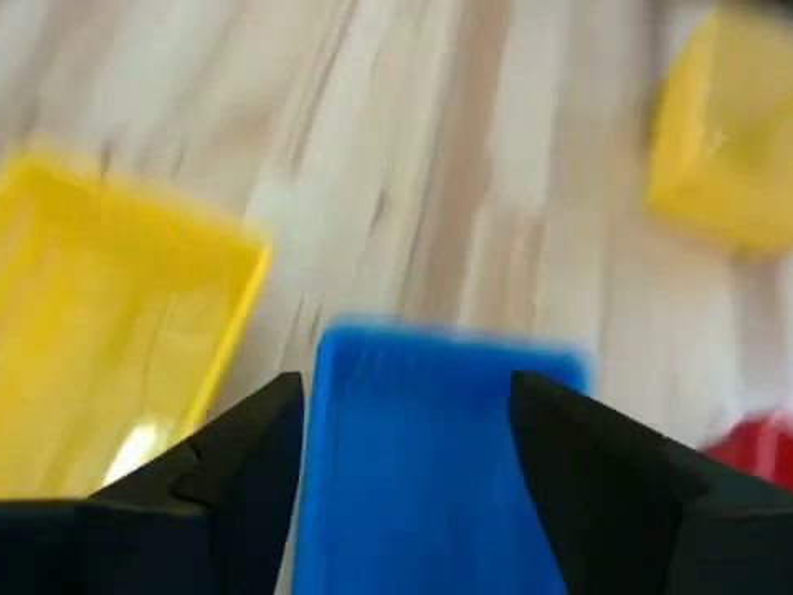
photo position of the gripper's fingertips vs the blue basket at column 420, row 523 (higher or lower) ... higher
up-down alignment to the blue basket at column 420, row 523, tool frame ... down by 129 mm
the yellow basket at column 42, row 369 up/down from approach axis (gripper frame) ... down by 56 mm
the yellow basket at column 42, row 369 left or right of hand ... left
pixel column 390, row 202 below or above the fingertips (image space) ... above
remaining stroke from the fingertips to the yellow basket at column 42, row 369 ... 121 mm
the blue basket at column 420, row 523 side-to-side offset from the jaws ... right by 20 mm
